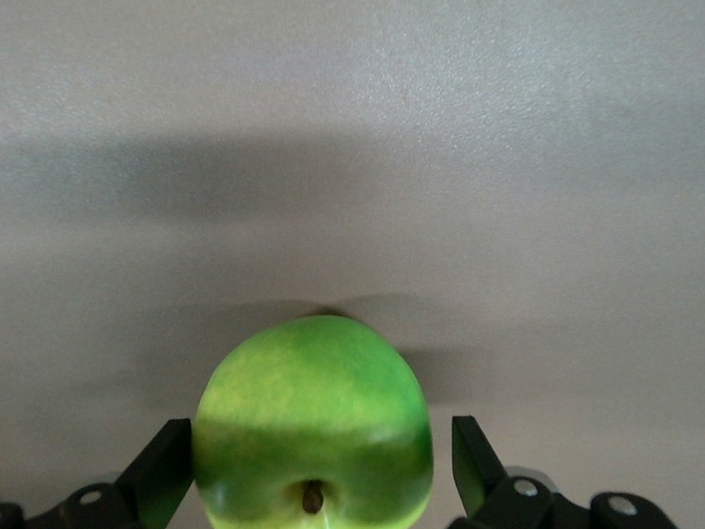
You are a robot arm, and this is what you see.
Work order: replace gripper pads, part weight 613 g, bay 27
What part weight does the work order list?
613 g

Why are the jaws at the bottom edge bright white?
They're black, not white.

Find the depth of pixel <253, 17>. Write numbers in words.
one hundred fifty millimetres

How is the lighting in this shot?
It's uneven and rather dim, with soft shadows across the surface.

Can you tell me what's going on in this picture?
A green apple sits between two black gripper fingers against a plain greyish surface.

What's the depth of the apple at <313, 430> in this frame? Write numbers in words.
one hundred twenty-two millimetres

Is pixel <84, 93> more distant from the camera than 200 millimetres?
no

